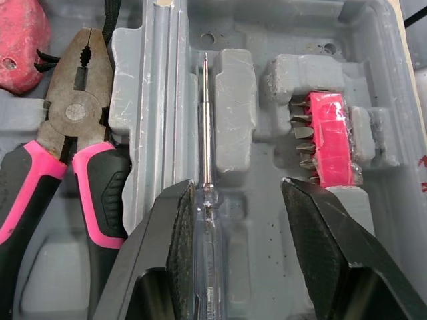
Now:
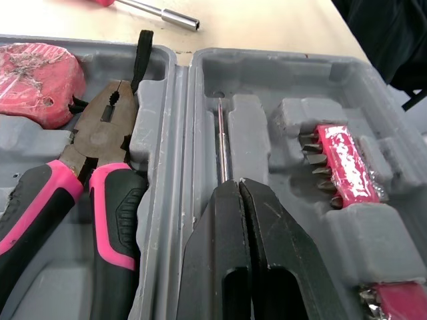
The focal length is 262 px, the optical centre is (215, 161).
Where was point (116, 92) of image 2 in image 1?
[87, 47]
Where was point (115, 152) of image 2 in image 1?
[94, 129]
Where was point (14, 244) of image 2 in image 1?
[12, 233]
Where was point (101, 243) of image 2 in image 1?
[91, 228]
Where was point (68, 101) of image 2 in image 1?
[33, 60]
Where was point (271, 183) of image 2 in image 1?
[254, 154]
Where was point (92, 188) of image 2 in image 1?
[75, 174]
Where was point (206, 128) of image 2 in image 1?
[189, 97]
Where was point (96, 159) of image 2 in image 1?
[75, 138]
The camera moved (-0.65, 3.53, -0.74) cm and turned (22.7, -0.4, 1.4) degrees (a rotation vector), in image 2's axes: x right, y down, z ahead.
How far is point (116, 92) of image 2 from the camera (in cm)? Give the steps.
Same point in image 1: (87, 47)
Lens distortion: small
With the camera's turn undone = (87, 47) rotated by (-22.7, 0.4, -1.4) degrees = (98, 160)
Disparity in y = 160 − 92 = 68 px
Pixels from centre = 160 − 161 = -1 px
Depth = (focal length × move down − pixels from centre × move ahead) ÷ disparity = (262 × 3.53 − (-1) × (-0.74)) ÷ 68 = (924.86 − 0.74) ÷ 68 = 924.12 ÷ 68 = 13.6 cm
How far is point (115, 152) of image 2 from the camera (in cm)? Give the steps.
Same point in image 1: (94, 129)
Lens distortion: small
With the camera's turn undone = (94, 129) rotated by (-22.7, 0.4, -1.4) degrees = (93, 238)
Disparity in y = 238 − 152 = 86 px
Pixels from centre = 238 − 161 = 77 px
Depth = (focal length × move down − pixels from centre × move ahead) ÷ disparity = (262 × 3.53 − 77 × (-0.74)) ÷ 86 = (924.86 − (-56.98)) ÷ 86 = 981.84 ÷ 86 = 11.4 cm
